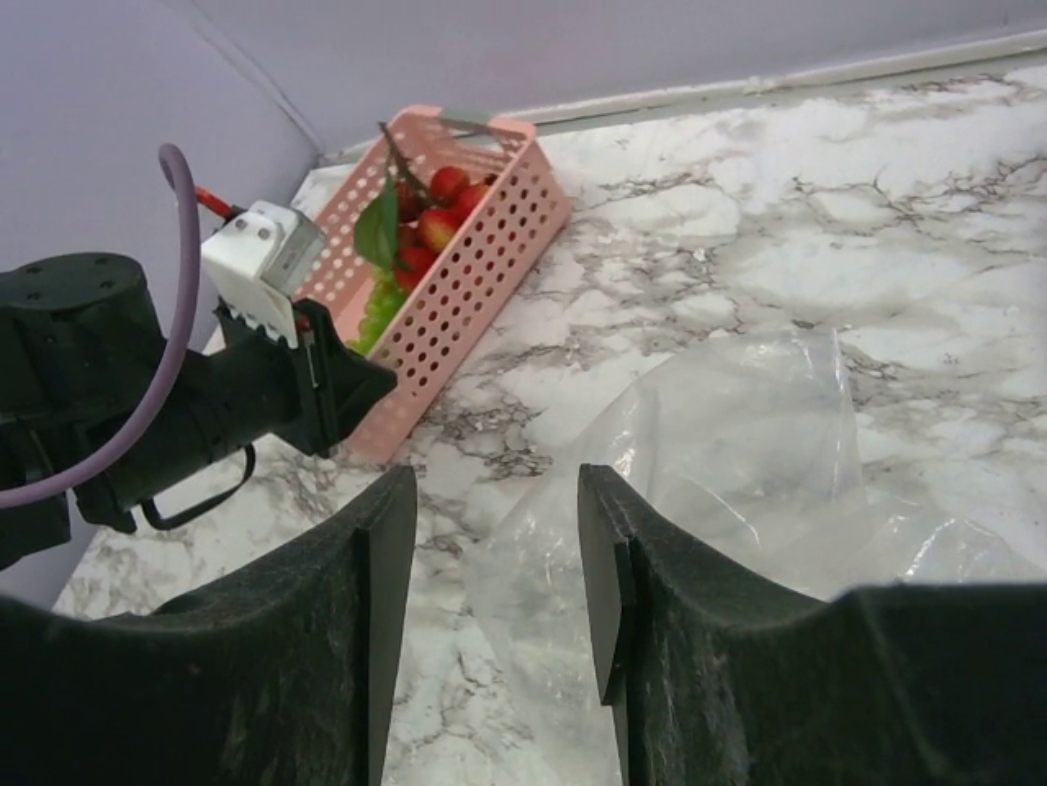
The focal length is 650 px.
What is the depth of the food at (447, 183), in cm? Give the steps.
True size: about 3.6 cm
Endpoints: (433, 198), (462, 169)
Size in the image = sqrt((462 - 433)^2 + (198 - 169)^2) = 41 px
Distance = focal length * true size / size in the image = 650 * 3.6 / 41 = 57.1 cm
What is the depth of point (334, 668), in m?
0.079
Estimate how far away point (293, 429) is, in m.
0.398
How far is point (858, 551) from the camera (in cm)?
32.5
